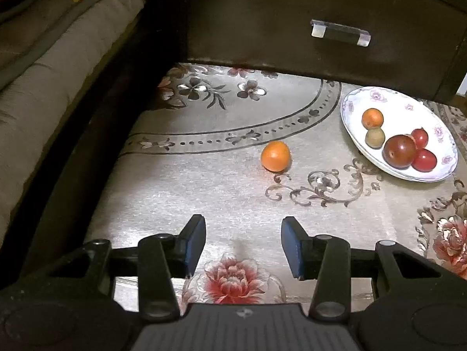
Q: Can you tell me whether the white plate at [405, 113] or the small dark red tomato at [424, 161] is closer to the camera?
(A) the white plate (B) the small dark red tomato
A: (B) the small dark red tomato
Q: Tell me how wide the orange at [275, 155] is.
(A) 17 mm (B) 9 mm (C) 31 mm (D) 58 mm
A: (C) 31 mm
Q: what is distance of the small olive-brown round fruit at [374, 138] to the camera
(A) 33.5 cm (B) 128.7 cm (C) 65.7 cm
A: (A) 33.5 cm
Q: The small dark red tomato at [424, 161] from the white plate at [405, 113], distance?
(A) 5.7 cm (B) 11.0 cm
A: (B) 11.0 cm
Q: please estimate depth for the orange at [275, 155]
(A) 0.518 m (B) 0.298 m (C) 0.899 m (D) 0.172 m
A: (B) 0.298 m
